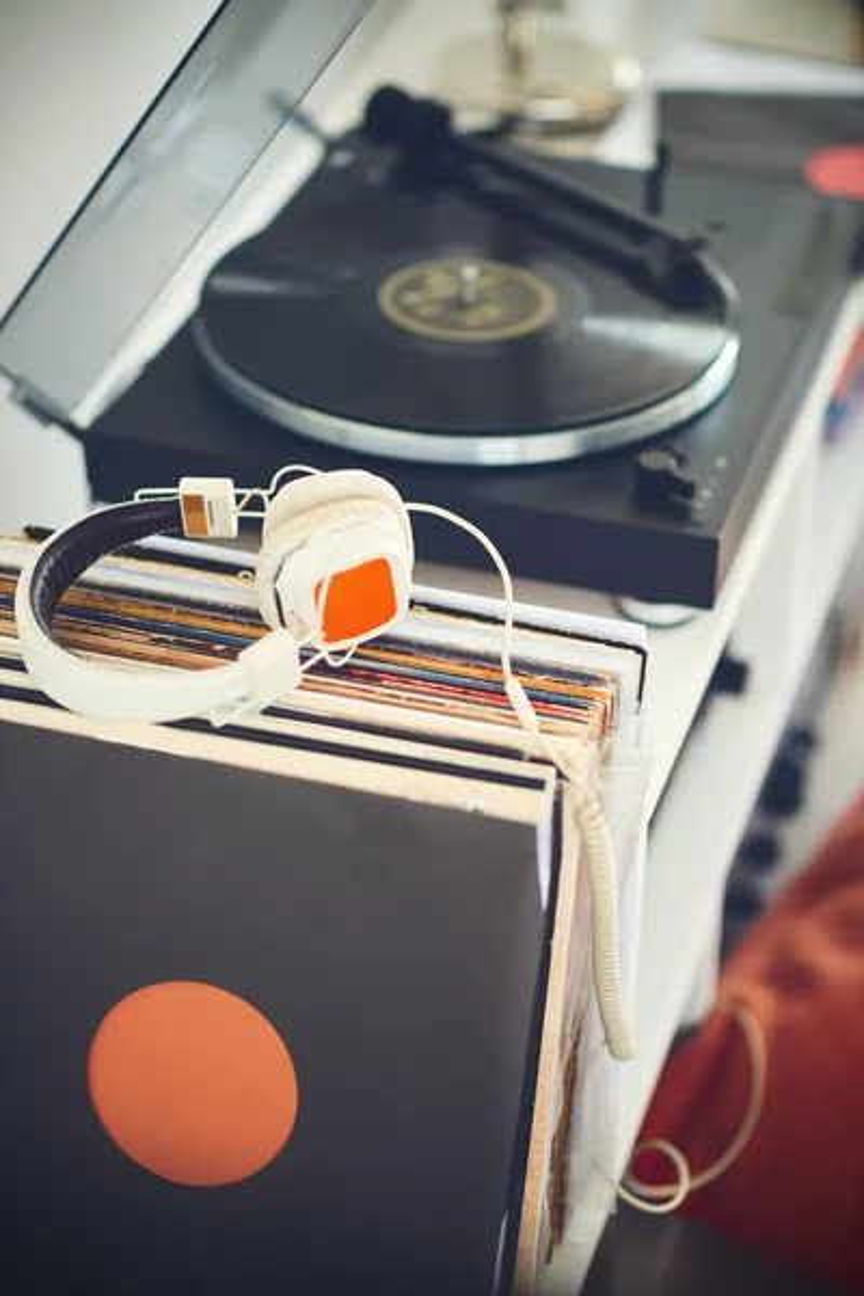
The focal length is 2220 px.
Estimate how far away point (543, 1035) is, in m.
0.95
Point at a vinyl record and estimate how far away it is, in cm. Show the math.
Pixel: (452, 333)
Edges: (201, 303), (733, 368)
Size in pixels = √((733 - 201)² + (368 - 303)²) = 536 px
True size ≈ 29.8 cm
Depth = focal length · true size / size in pixels = 2220 · 29.8 / 536 = 123.4 cm
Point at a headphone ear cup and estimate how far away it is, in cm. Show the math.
Pixel: (327, 556)
Edges: (258, 590), (400, 521)
Size in pixels = √((400 - 258)² + (590 - 521)²) = 158 px
True size ≈ 6.4 cm
Depth = focal length · true size / size in pixels = 2220 · 6.4 / 158 = 89.9 cm
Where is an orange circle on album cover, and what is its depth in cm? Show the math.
Pixel: (193, 1083)
Edges: (111, 1011), (277, 1154)
Size in pixels = √((277 - 111)² + (1154 - 1011)²) = 219 px
True size ≈ 9.6 cm
Depth = focal length · true size / size in pixels = 2220 · 9.6 / 219 = 97.3 cm
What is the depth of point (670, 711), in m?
1.11
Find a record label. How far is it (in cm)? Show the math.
Pixel: (467, 299)
Edges: (379, 297), (556, 303)
Size in pixels = √((556 - 379)² + (303 - 297)²) = 177 px
True size ≈ 10.2 cm
Depth = focal length · true size / size in pixels = 2220 · 10.2 / 177 = 127.9 cm
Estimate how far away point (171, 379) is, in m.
1.24
